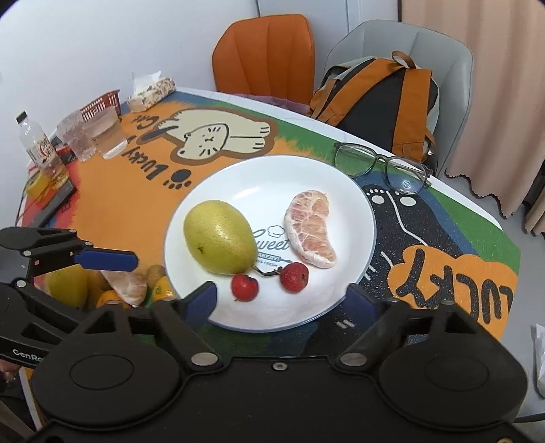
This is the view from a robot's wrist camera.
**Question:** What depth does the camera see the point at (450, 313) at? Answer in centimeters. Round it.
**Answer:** Its depth is about 7 cm.

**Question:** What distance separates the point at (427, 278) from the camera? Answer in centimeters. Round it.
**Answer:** Estimated at 22 cm.

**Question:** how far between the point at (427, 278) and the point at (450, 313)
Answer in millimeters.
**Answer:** About 169 mm apart.

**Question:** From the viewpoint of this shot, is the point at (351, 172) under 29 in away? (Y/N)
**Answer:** Y.

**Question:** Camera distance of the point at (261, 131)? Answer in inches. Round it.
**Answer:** About 17 in from the camera.

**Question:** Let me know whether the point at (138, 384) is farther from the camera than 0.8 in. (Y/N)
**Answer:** Y.

